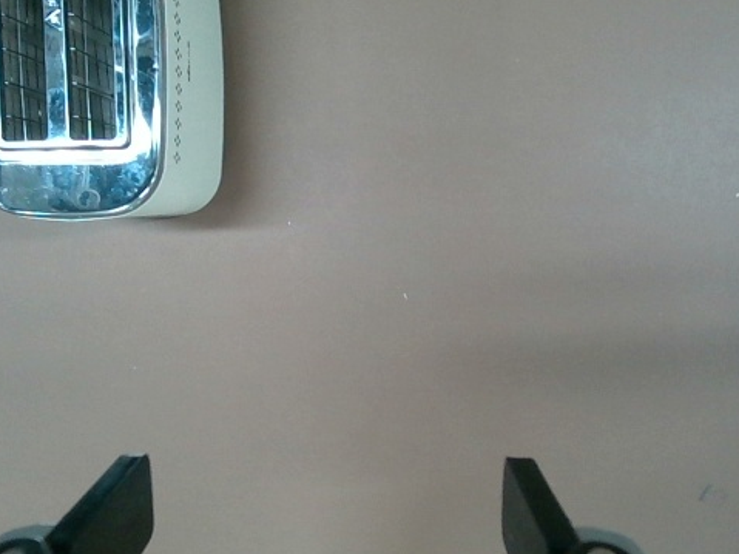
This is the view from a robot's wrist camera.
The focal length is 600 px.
What's the sideways correction so the jaws line up with the toaster at pixel [90, 28] (cm)? Reply in plain English. -> It's 20.0 centimeters left.
Wrist camera view: which way, up or down, to aim the gripper at the toaster at pixel [90, 28]? Reply in plain English. -> Nudge it up.
find the forward offset of the toaster at pixel [90, 28] from the fingertips along the tool axis
Use cm. Reply in plain English. -> That'd be 30.9 centimeters.
